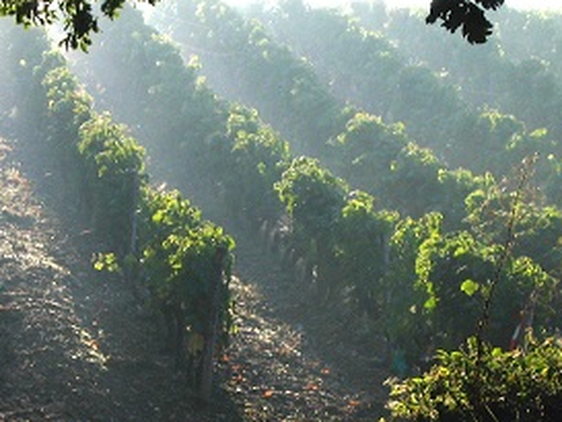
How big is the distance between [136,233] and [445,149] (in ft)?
67.7

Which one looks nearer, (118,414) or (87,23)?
(87,23)

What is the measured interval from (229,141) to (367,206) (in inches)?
402

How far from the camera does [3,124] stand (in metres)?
43.2

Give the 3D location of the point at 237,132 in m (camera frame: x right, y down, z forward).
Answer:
(-1.40, -2.50, 35.59)

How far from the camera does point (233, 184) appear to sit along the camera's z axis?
34.6 m

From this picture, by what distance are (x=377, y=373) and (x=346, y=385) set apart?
167cm

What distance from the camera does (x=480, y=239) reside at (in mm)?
26224

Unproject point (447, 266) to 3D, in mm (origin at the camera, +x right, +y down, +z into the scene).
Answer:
(3180, 1069, 21002)

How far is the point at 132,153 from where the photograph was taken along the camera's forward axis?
28.3 meters

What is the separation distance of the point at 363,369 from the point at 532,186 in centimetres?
1255

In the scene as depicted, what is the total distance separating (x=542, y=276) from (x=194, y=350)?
6.60 m

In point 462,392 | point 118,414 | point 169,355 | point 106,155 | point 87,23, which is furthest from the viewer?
point 106,155

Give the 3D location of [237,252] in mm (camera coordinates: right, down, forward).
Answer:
(-1308, 1249, 33066)

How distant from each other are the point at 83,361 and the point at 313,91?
2613 centimetres

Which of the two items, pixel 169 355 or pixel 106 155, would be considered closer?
pixel 169 355

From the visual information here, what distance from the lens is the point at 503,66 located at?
51.5 meters

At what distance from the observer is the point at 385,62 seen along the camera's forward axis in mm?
50748

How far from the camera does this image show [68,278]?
1029 inches

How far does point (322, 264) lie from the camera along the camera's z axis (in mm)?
28056

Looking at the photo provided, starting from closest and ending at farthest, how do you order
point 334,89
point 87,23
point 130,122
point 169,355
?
point 87,23 < point 169,355 < point 130,122 < point 334,89

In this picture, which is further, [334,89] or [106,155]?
[334,89]

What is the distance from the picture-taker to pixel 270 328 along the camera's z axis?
1023 inches
